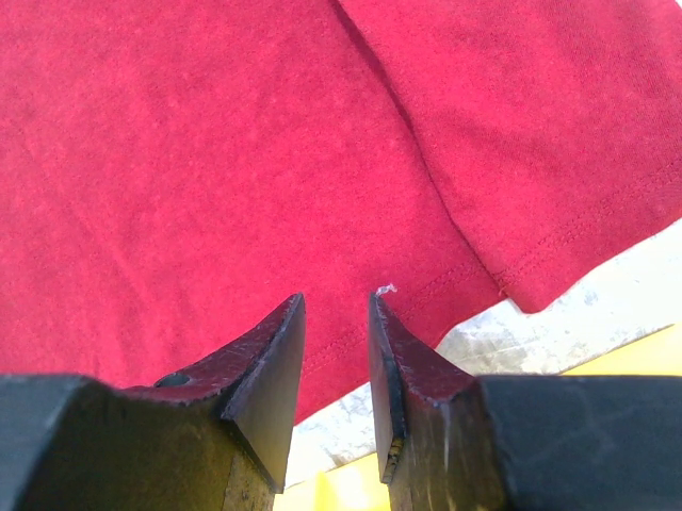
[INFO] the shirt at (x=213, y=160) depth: 7.5 in
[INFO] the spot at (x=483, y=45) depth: 6.6 in
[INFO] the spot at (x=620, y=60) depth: 6.7 in
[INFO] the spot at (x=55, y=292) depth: 8.1 in
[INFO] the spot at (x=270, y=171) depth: 7.5 in
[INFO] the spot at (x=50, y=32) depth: 7.0 in
